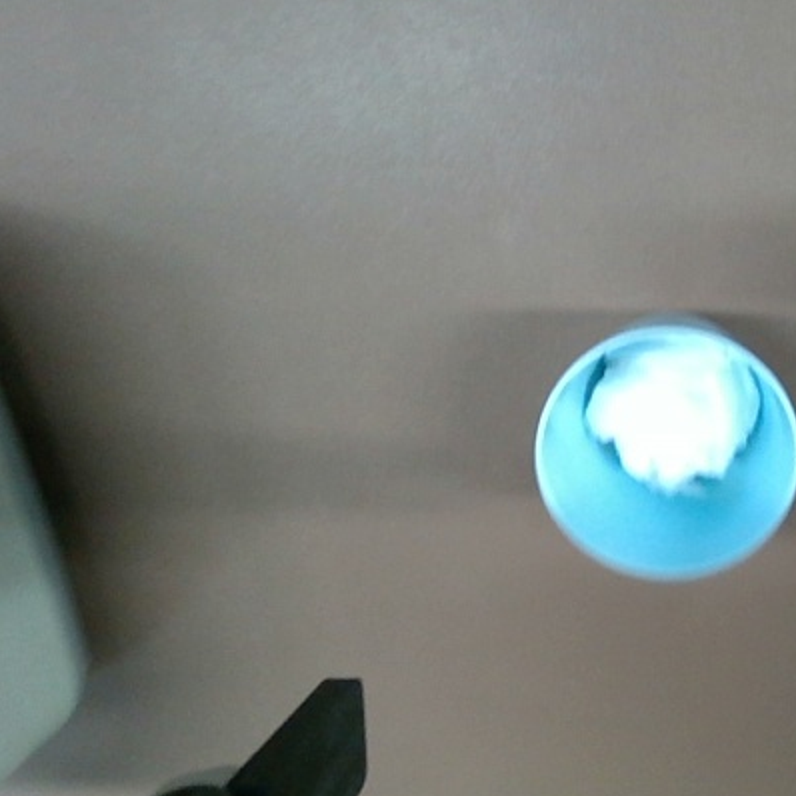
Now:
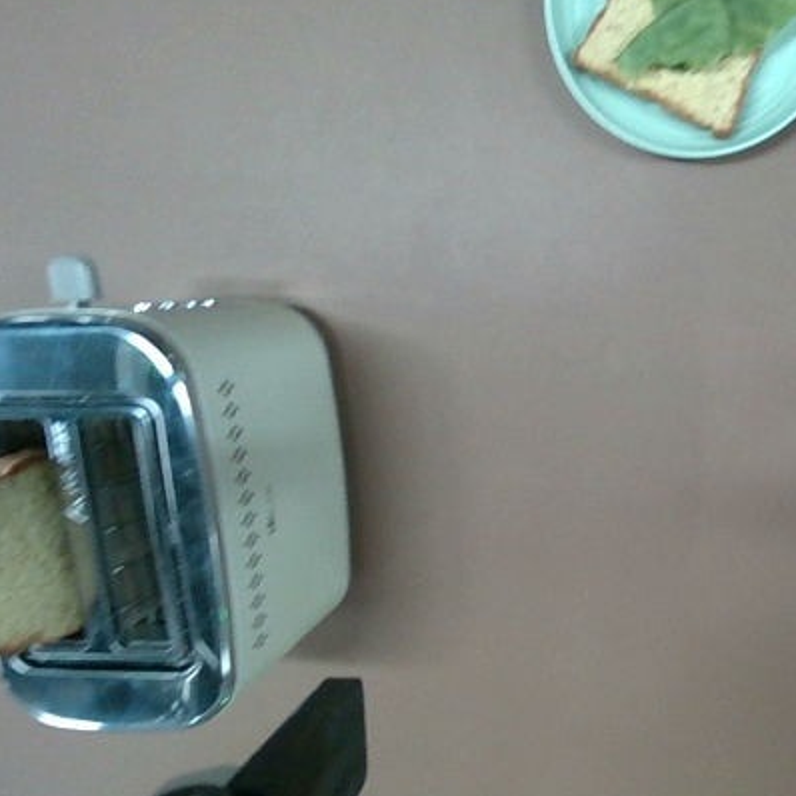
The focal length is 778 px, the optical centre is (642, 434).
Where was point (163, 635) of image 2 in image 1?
out of view
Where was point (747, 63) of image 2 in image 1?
out of view
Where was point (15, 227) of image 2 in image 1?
out of view
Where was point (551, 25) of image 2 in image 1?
out of view
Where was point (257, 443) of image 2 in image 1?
out of view
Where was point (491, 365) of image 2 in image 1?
[273, 272]
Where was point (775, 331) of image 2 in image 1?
out of view
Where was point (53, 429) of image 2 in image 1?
out of view
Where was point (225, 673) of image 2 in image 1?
out of view
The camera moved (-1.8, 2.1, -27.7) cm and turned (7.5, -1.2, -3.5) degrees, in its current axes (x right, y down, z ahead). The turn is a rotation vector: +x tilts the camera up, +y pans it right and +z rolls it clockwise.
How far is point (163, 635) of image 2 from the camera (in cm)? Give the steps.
In image 1: out of view, so can't triangulate
Estimated depth ≈ 46.0 cm
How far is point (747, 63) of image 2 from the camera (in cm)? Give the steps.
In image 1: out of view, so can't triangulate
Estimated depth ≈ 50.2 cm
